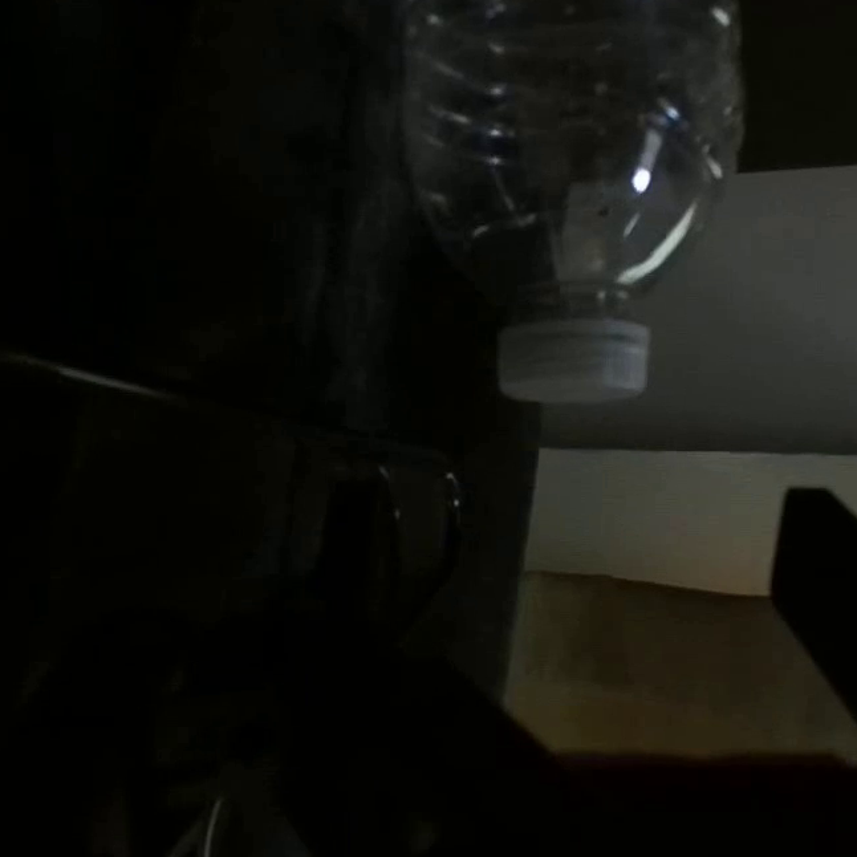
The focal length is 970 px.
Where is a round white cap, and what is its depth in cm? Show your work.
Position in the image: (569, 361)
Edge pixels: (498, 360), (646, 360)
Span in pixels = 646 - 498 = 148 px
True span ≈ 2.6 cm
Depth = focal length · true span / span in pixels = 970 · 2.6 / 148 = 17.0 cm
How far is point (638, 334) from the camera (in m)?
0.172
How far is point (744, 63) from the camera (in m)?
0.453
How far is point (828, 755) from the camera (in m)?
0.573
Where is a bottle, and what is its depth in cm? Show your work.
Position in the image: (576, 92)
Edge pixels: (410, 171), (731, 171)
Span in pixels = 731 - 410 = 321 px
True span ≈ 5.8 cm
Depth = focal length · true span / span in pixels = 970 · 5.8 / 321 = 17.5 cm
